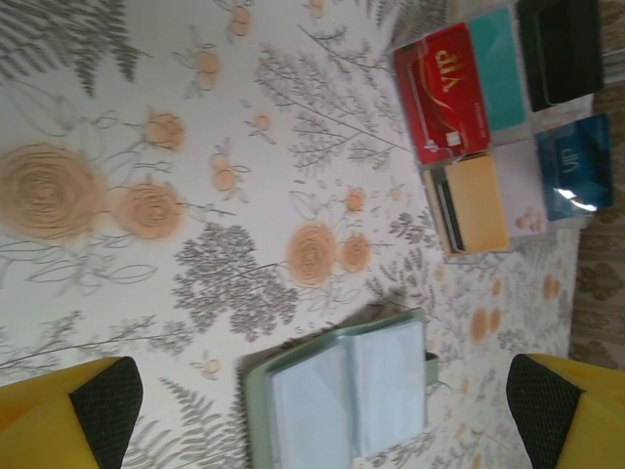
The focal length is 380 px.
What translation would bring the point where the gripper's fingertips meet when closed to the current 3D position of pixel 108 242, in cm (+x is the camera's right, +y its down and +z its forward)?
(-9.6, -3.1, 7.8)

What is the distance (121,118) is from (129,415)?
0.13m

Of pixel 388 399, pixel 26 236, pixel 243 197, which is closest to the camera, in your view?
pixel 26 236

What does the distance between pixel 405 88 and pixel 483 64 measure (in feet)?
0.19

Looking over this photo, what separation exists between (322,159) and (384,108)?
3.06 inches

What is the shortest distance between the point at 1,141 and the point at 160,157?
0.06 metres

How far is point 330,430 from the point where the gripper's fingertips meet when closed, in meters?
0.19

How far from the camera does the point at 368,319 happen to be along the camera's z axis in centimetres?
29.4

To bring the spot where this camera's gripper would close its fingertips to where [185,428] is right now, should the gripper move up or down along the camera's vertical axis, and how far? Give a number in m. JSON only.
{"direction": "down", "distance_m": 0.068}

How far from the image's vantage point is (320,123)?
25.1cm

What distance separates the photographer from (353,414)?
0.893 feet

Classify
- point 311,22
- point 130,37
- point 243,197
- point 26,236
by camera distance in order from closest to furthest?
point 26,236 < point 130,37 < point 243,197 < point 311,22

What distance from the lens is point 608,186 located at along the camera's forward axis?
0.32 m

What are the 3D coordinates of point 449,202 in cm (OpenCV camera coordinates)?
(11.7, -2.8, 33.2)

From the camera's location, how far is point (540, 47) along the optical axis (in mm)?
288

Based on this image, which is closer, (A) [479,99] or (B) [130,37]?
(B) [130,37]

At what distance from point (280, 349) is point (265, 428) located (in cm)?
4.8

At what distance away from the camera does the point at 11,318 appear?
0.15 m

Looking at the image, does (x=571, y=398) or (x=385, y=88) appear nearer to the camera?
(x=571, y=398)

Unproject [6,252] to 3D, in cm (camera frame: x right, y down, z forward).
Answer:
(-12.1, 0.7, 14.7)

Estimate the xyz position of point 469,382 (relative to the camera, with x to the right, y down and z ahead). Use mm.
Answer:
(166, 160, 409)

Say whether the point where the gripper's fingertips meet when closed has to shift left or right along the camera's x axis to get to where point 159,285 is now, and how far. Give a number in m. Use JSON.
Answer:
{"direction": "left", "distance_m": 0.079}

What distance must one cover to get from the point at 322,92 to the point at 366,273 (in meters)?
0.13

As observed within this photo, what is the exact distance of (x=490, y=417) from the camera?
45.2 centimetres

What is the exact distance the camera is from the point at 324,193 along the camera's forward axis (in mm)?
256

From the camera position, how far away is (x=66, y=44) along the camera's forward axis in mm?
157

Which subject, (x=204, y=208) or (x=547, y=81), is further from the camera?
(x=547, y=81)
